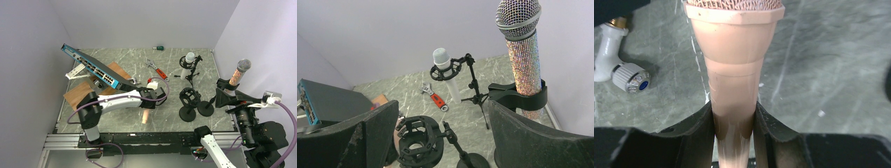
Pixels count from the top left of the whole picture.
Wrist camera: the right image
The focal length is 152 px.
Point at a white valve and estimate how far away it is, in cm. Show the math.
Position in the image: (615, 59)
Opposite edges: (602, 31), (628, 92)
Span in the image = √((628 - 602)² + (92 - 31)²) = 66 px
Real span ≈ 8.2 cm
Depth = focal length × real span / span in the image = 152 × 8.2 / 66 = 18.9 cm
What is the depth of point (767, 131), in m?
0.077
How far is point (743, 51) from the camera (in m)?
0.074
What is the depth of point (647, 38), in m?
0.209
